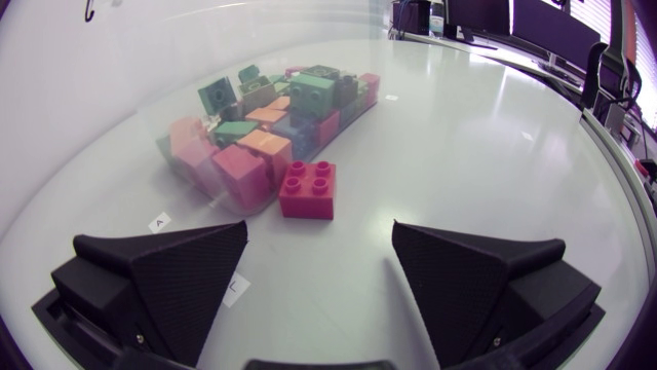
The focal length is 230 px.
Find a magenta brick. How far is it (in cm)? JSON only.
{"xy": [306, 193], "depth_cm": 13.1}
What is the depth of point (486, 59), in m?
0.638
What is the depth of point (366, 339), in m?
0.081
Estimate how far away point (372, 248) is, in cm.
12.1
